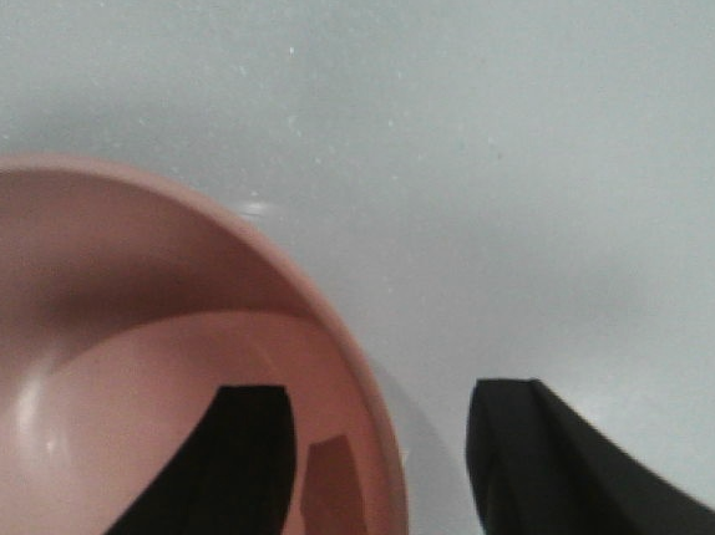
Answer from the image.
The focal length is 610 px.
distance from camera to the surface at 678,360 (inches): 6.3
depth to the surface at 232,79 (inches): 6.3
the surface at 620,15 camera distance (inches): 6.2
